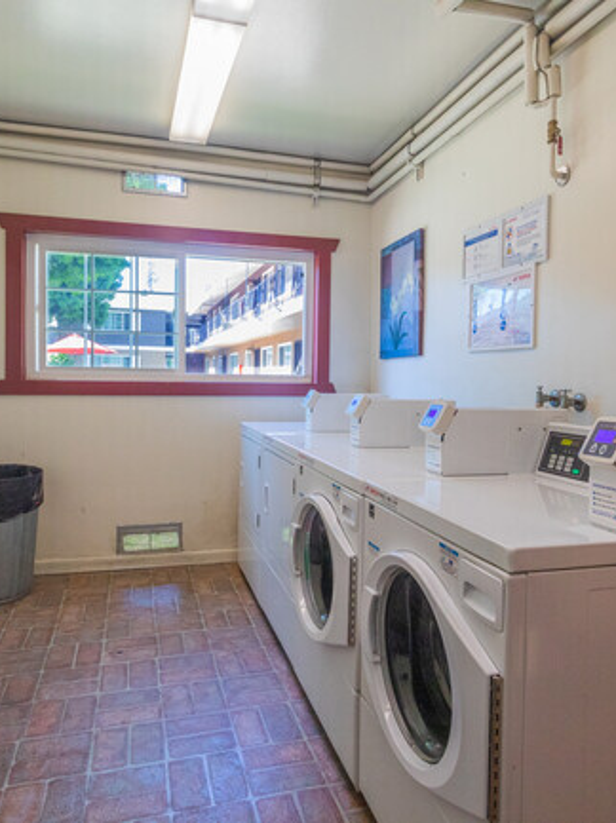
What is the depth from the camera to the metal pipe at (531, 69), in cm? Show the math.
Opposite edges: (530, 22), (533, 105)
Actual span parallel to the image plane ≈ 30.3 cm
Span in the image = √((533 - 530)² + (105 - 22)²) = 83 px
Focal length ≈ 560 px
Distance from the camera = focal length × actual span / span in the image = 560 × 30.3 / 83 = 204.4 cm
